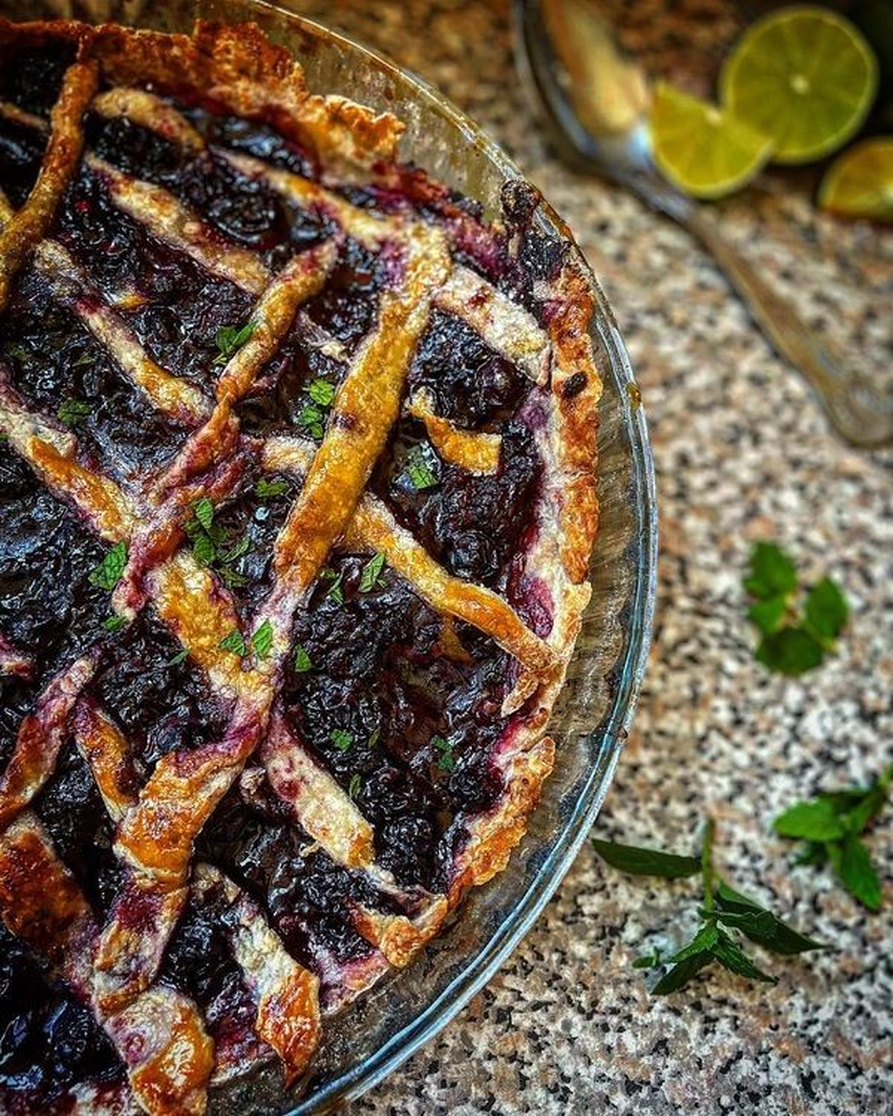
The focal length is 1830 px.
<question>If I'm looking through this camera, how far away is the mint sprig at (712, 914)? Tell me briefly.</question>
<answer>Roughly 48.8cm from the viewpoint.</answer>
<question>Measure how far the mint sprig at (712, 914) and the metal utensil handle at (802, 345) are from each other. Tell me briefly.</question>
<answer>20.1cm or so.</answer>
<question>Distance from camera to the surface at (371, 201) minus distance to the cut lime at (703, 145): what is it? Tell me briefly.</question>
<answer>Roughly -11.2cm.</answer>
